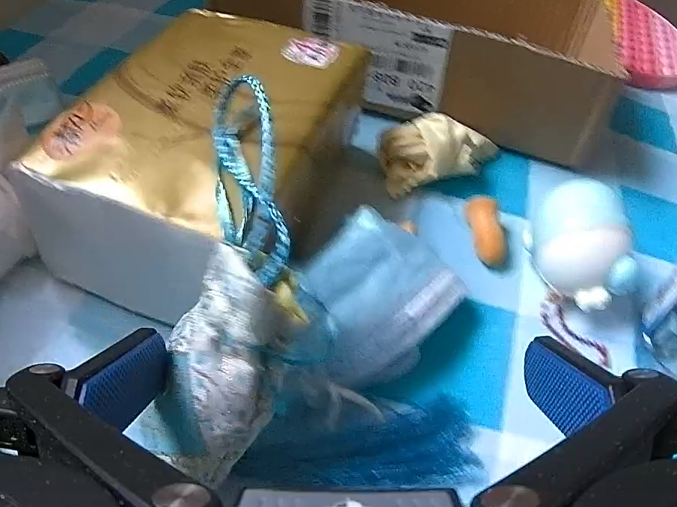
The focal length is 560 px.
1. If a cursor that belongs on the gold tissue pack sat on the blue face mask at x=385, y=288 instead, which way would it be off, right or left?
Right
2. Which vertical edge of the frame is the closest one to the gold tissue pack, left or right?
Left
3. Which of the blue face mask or the gold tissue pack sits with a smaller gap to the image's lower border?
The blue face mask
4. Would cropping away the right half of the photo leave the part of the cardboard box at x=506, y=45 in it?
No
